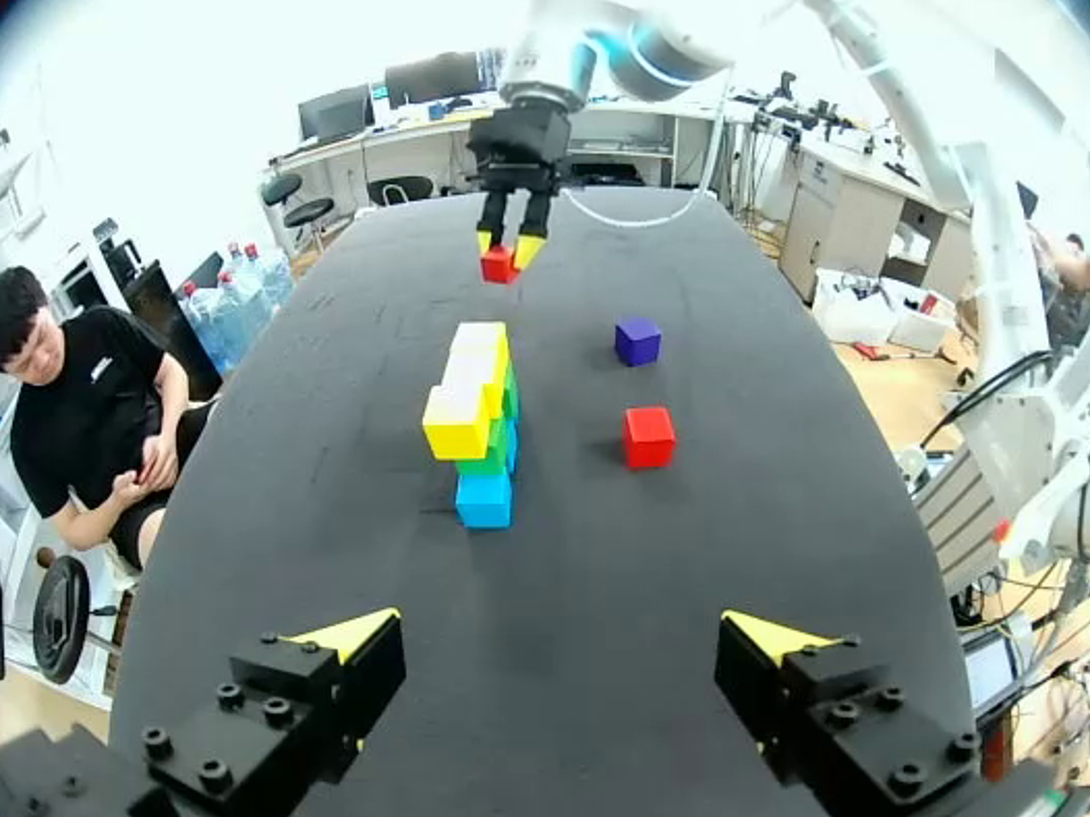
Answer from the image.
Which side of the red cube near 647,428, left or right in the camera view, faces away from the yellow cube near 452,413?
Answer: right
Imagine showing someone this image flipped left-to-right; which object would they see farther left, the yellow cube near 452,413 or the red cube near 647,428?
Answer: the red cube
